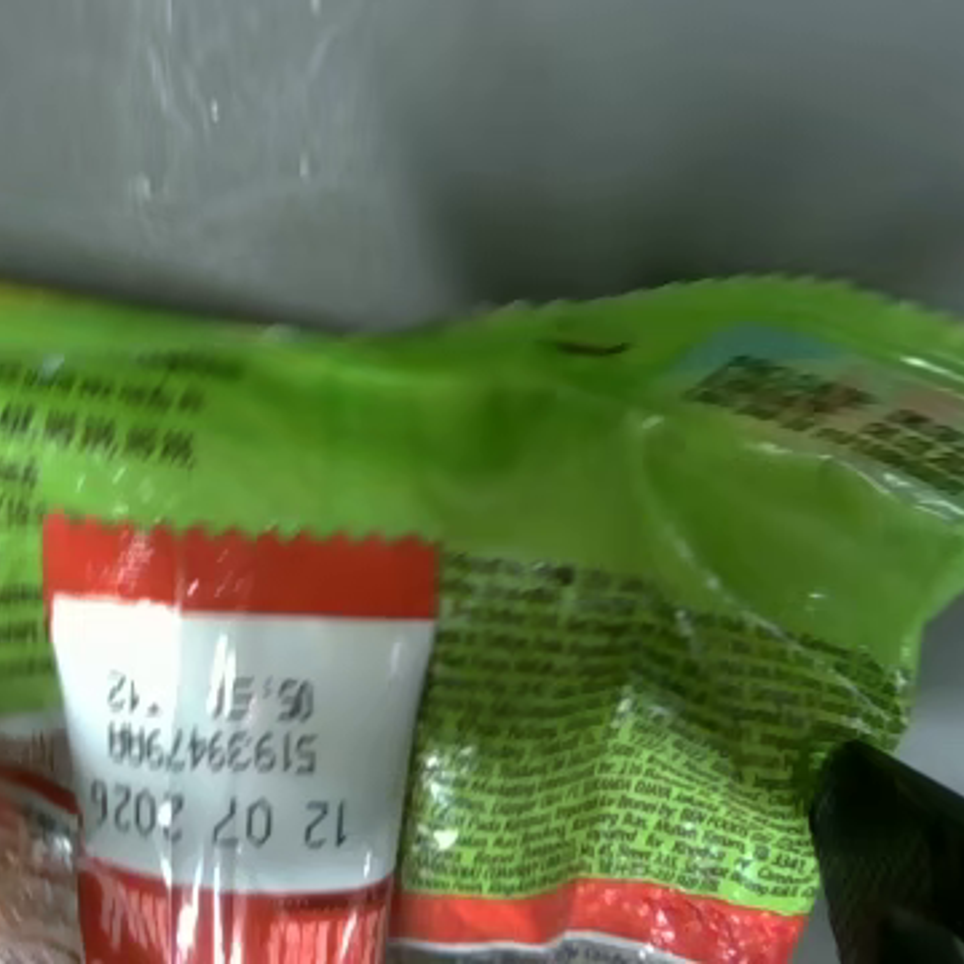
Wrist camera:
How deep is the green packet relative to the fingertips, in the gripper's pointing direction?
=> 0.5 inches.
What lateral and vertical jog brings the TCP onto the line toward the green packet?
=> Right 1.4 inches and up 1.3 inches.
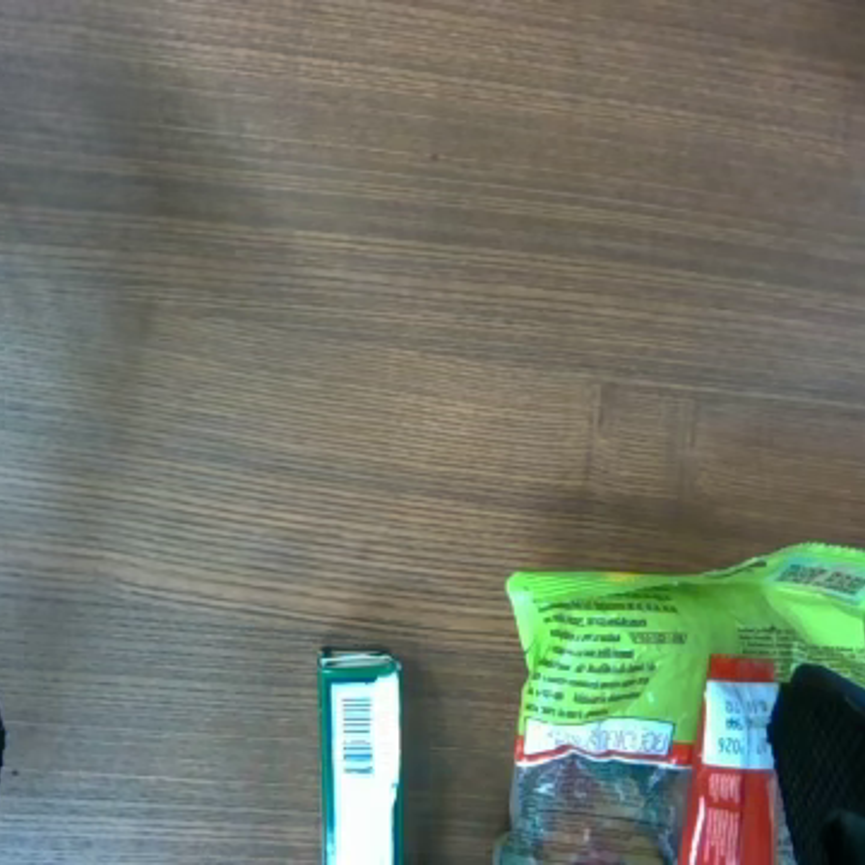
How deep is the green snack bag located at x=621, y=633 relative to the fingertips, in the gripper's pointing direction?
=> 4.6 inches.
